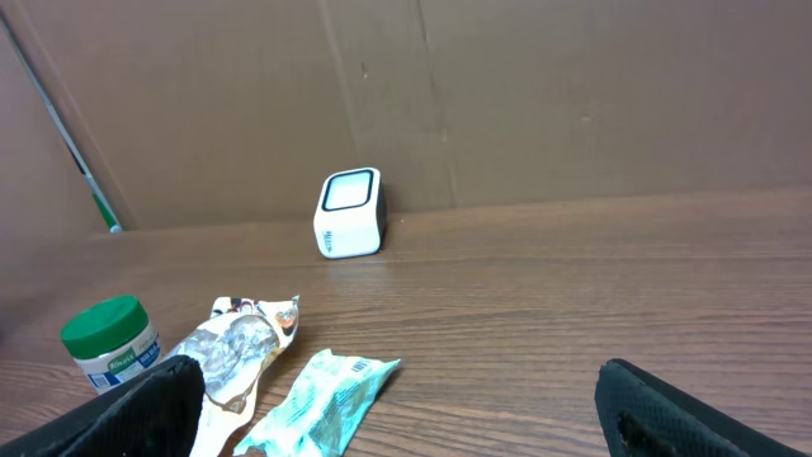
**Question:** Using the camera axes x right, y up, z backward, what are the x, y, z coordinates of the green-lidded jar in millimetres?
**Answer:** -264, -97, -366

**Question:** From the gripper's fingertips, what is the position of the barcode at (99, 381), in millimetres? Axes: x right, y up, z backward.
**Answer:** -280, -108, -283

